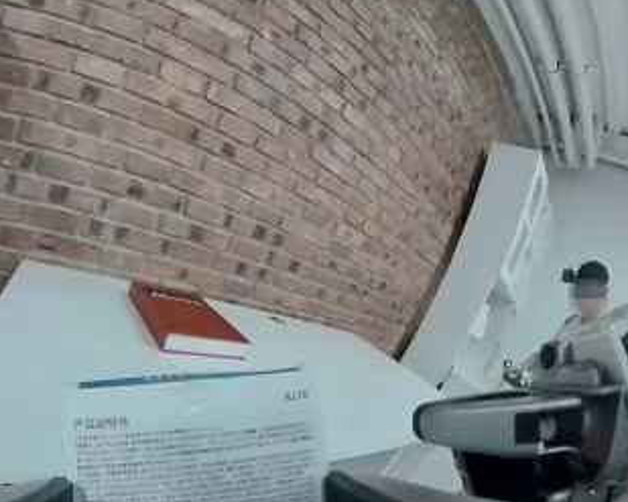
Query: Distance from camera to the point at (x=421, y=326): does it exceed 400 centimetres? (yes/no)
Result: no
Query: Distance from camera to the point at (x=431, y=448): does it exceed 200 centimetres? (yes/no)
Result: no
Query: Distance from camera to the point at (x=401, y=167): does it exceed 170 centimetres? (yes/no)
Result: no
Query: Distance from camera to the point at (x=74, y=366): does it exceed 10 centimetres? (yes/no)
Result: yes
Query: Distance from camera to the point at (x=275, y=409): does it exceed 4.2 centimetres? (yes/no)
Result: yes
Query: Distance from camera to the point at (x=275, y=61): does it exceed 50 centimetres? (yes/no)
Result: yes
